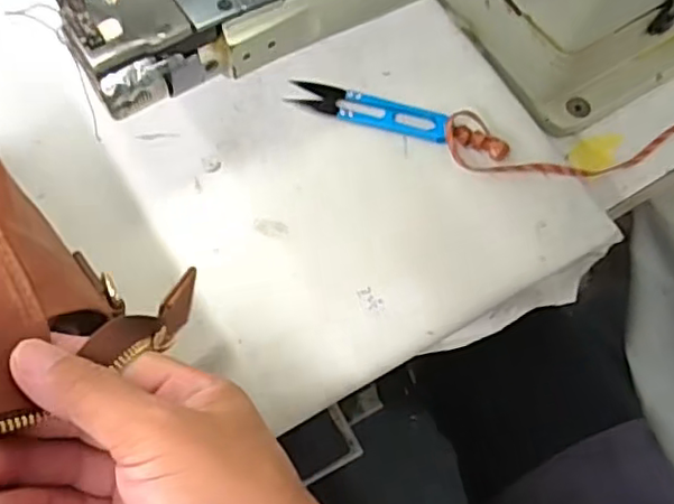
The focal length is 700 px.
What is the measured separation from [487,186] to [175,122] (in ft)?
0.62

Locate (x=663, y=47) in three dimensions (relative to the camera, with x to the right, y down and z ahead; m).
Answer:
(0.211, -0.132, 0.462)

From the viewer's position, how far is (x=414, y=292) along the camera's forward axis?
1.266 ft

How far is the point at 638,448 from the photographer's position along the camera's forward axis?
488 mm

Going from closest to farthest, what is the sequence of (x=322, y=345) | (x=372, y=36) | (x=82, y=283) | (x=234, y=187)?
(x=82, y=283) < (x=322, y=345) < (x=234, y=187) < (x=372, y=36)

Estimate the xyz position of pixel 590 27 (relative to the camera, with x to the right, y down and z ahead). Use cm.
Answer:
(13.9, -12.3, 39.0)

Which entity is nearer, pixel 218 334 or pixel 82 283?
pixel 82 283

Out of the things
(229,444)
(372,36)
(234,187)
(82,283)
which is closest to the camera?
(229,444)

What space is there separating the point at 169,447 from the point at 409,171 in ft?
0.79

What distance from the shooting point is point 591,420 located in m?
0.64

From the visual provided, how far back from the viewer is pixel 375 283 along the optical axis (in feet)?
1.27

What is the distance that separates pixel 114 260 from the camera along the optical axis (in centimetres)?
38.7

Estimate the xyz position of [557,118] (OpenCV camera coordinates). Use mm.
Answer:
(139, -84, 448)

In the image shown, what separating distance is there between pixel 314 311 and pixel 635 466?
0.26 m

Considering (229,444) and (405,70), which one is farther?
(405,70)

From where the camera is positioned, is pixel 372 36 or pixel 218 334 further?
pixel 372 36

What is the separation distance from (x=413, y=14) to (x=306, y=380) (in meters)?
0.25

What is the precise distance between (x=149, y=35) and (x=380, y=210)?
6.83 inches

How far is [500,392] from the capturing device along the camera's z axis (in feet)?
2.17

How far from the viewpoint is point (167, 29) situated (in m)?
0.28

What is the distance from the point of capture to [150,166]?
16.25 inches

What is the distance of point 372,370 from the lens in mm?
365

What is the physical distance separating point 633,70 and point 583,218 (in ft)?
0.39
